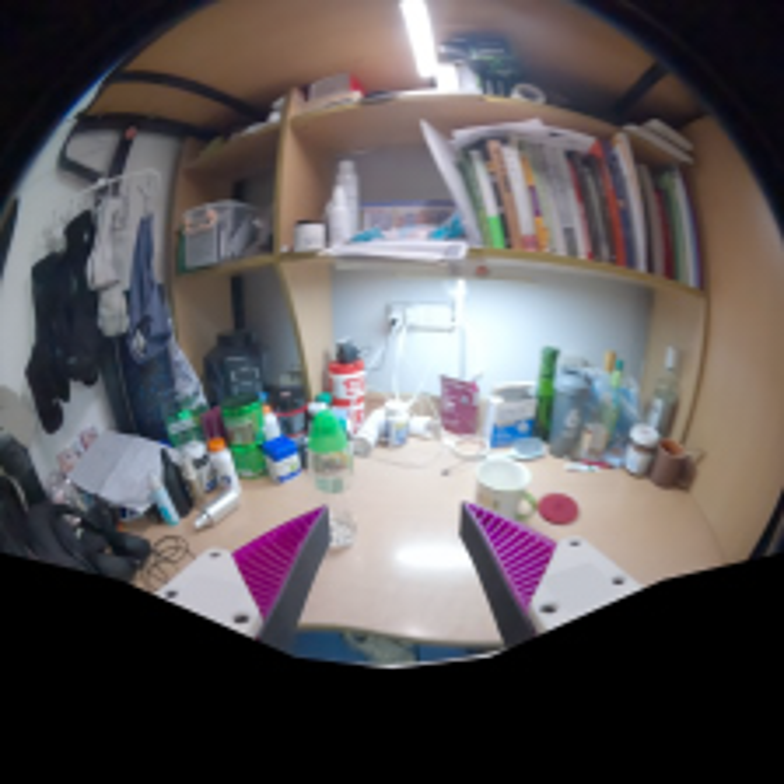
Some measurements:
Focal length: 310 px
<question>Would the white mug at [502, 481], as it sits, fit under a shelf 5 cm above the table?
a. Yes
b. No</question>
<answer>b</answer>
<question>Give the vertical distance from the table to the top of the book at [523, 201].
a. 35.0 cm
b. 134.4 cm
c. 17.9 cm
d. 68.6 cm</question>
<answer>d</answer>
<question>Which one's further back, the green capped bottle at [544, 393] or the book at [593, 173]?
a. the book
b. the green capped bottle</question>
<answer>b</answer>
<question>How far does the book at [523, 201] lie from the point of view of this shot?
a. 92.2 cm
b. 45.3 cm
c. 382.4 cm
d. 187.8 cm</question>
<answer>b</answer>
